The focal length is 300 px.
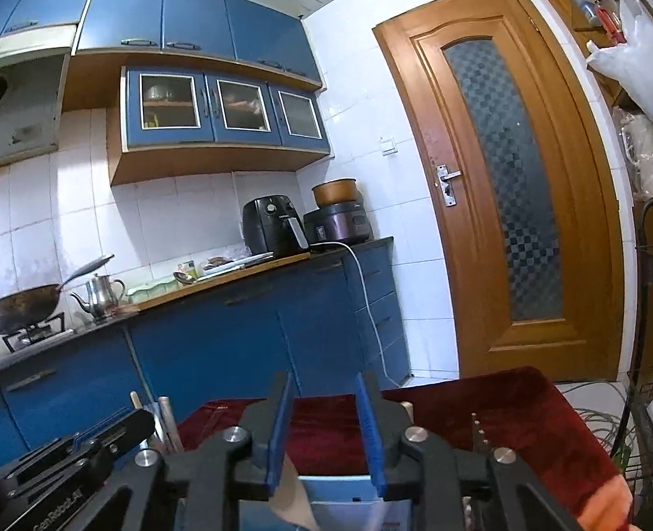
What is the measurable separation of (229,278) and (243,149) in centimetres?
69.4

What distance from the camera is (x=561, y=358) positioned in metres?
0.959

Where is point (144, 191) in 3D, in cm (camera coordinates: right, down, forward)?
(-78.4, -34.6, 110.0)

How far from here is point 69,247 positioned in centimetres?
83.5

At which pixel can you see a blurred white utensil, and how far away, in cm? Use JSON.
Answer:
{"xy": [372, 529], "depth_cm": 12.5}

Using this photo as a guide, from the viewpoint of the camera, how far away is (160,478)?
2.18 inches

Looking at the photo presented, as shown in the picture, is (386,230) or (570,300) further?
(386,230)

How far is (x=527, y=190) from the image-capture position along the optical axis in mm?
997

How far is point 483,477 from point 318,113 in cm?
178.5

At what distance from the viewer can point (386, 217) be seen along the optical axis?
4.909ft

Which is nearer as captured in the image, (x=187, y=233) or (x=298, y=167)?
(x=187, y=233)

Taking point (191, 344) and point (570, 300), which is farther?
point (570, 300)

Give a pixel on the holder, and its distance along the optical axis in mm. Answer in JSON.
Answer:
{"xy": [336, 510], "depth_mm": 130}

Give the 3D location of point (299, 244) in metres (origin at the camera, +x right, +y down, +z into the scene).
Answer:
(-0.105, -0.084, 1.182)

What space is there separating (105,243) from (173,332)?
63.1 centimetres

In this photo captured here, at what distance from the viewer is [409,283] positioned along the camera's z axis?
4.854ft

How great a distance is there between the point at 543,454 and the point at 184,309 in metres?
0.777

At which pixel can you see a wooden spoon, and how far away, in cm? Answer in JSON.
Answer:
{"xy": [304, 500], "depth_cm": 12.7}

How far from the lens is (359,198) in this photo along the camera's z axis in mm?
1504

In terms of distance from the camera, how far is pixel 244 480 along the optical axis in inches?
2.39
